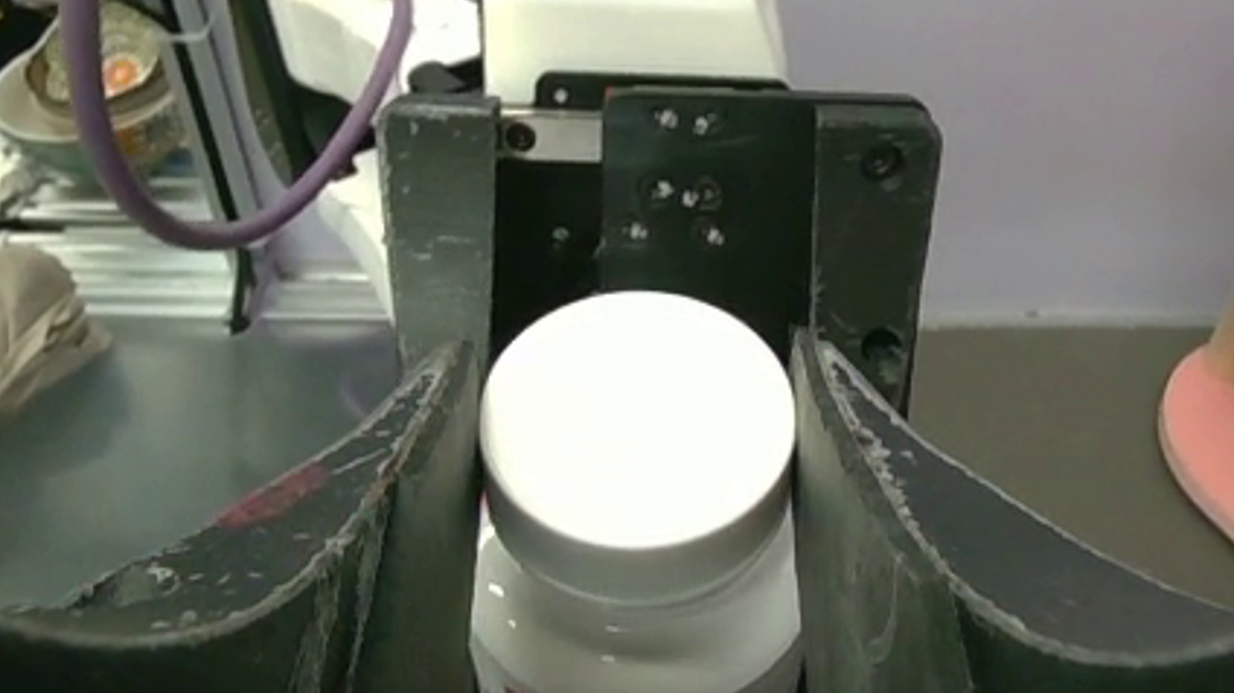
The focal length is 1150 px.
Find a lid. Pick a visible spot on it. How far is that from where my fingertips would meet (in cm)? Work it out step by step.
Where the fingertips would meet: at (646, 365), depth ≈ 14.9 cm
Lid: at (638, 426), depth ≈ 13.5 cm
Forward = object depth - fingertip depth = 13.5 - 14.9 = -1.4 cm
Right of the fingertips ≈ -0.1 cm
Down from the fingertips ≈ 0.5 cm
Total distance = sqrt(forward^2 + right^2 + down^2) = sqrt((-1.4)^2 + (-0.1)^2 + 0.5^2) = 1.5 cm
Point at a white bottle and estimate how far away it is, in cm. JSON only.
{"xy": [633, 644], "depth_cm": 14.0}
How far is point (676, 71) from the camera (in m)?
0.22
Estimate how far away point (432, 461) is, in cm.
10.1
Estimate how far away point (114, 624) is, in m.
0.06
